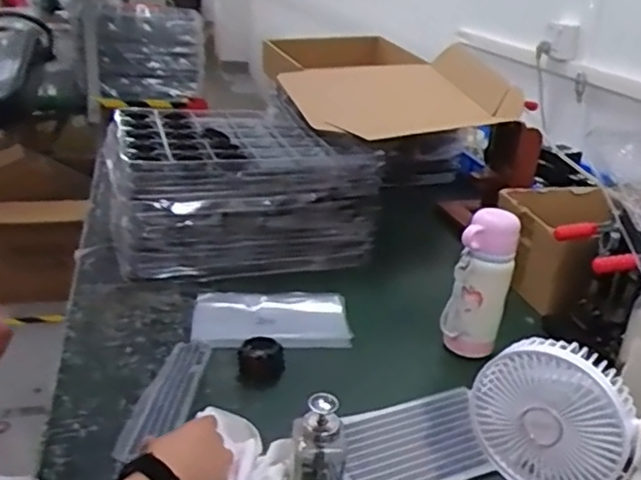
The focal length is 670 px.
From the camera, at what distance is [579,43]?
1677mm

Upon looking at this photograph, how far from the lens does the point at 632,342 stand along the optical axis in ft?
2.468

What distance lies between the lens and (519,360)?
2.073 feet

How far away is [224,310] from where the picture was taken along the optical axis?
1016mm

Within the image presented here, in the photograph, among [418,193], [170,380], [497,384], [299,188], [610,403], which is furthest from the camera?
[418,193]

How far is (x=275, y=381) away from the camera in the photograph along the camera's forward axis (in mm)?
862

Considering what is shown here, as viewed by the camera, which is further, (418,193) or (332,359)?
(418,193)

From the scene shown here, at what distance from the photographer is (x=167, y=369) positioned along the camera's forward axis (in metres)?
0.865

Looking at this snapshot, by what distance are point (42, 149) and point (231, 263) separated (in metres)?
1.468

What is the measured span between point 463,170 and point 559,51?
40.9 centimetres

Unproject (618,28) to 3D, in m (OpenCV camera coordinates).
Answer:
(0.718, -0.510, 1.603)

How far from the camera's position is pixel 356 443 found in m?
0.759

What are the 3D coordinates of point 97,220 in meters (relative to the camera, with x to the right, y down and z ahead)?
(-0.435, -0.038, 1.300)

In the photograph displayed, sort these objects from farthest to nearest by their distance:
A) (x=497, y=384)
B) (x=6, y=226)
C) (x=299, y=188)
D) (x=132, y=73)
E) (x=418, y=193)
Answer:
(x=132, y=73)
(x=6, y=226)
(x=418, y=193)
(x=299, y=188)
(x=497, y=384)

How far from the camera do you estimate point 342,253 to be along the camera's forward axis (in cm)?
117.4

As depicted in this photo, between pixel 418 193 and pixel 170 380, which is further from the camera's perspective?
pixel 418 193

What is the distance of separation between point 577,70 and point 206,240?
1087 mm

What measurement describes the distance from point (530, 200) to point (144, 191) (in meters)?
0.671

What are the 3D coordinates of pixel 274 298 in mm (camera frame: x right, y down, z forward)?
(-72, 92, 1042)

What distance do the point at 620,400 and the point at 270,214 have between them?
663mm

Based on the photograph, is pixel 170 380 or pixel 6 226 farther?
pixel 6 226

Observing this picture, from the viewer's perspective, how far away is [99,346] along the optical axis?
90.0cm

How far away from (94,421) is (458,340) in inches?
19.52
